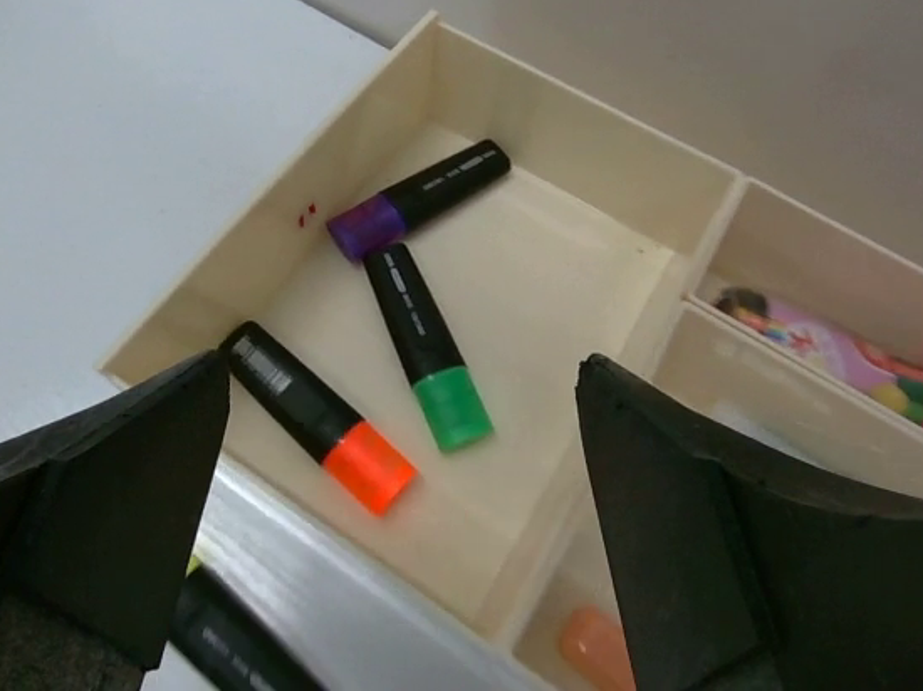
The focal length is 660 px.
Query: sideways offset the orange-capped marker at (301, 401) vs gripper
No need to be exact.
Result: Left: 5 cm
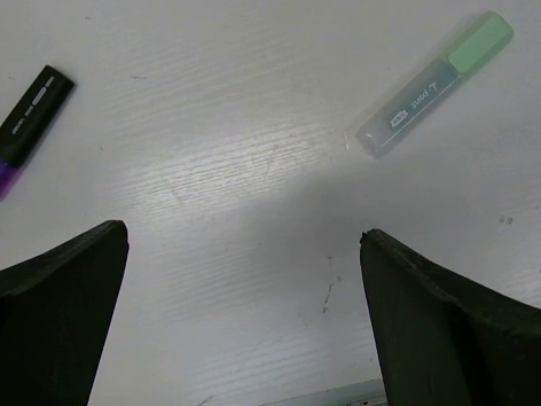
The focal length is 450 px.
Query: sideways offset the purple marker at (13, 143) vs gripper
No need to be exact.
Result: Left: 17 cm
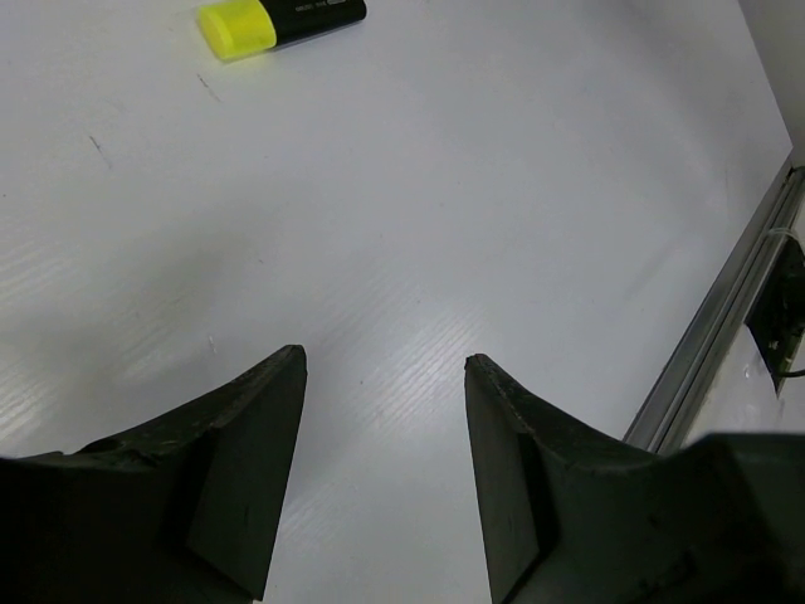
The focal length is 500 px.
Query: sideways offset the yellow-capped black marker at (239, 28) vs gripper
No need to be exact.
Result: Left: 8 cm
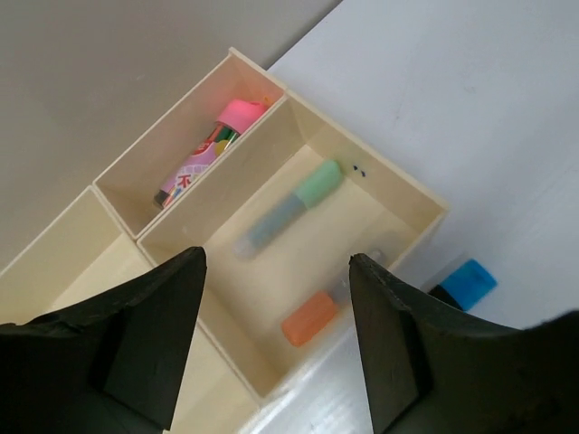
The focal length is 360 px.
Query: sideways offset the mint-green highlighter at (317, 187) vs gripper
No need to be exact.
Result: Right: 3 cm
